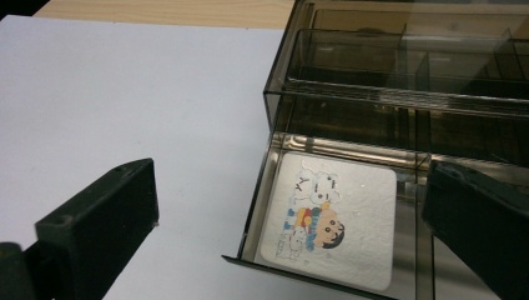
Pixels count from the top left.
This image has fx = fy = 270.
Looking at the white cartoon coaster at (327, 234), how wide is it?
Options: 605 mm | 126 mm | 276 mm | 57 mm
57 mm
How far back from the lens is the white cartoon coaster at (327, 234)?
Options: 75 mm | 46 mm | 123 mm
123 mm
